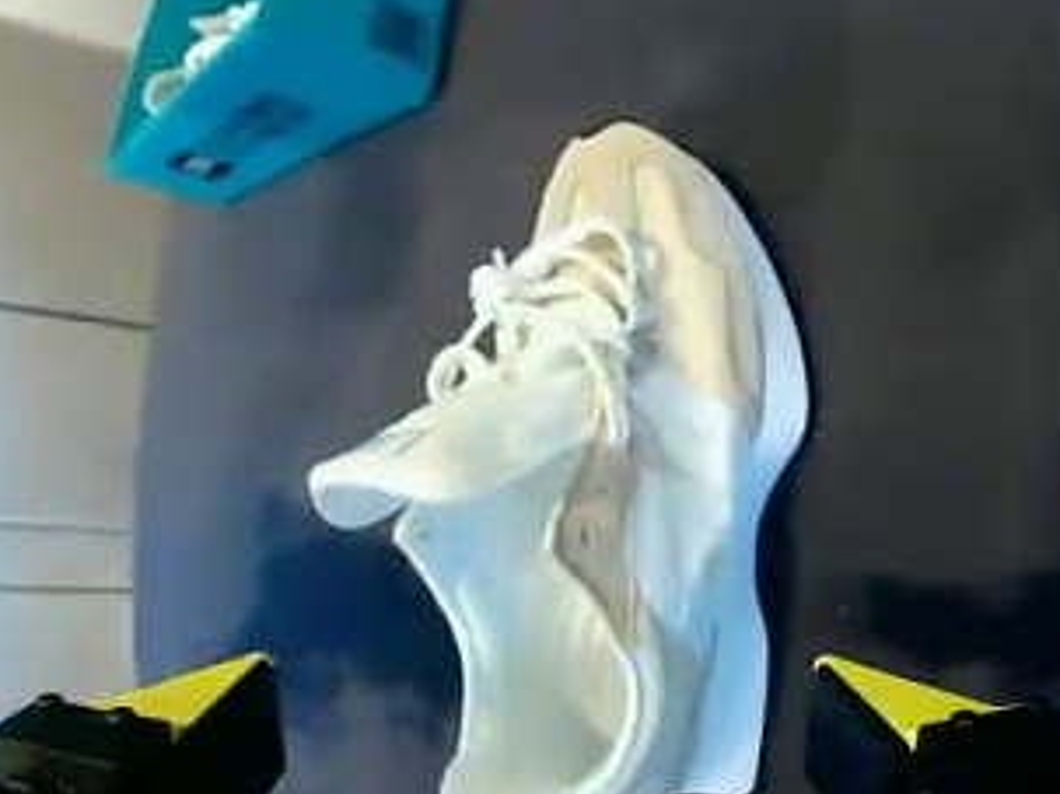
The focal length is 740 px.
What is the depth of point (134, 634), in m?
0.842
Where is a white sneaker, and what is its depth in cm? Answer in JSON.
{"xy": [585, 466], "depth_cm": 21.9}
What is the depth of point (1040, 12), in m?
0.212
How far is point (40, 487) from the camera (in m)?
1.651
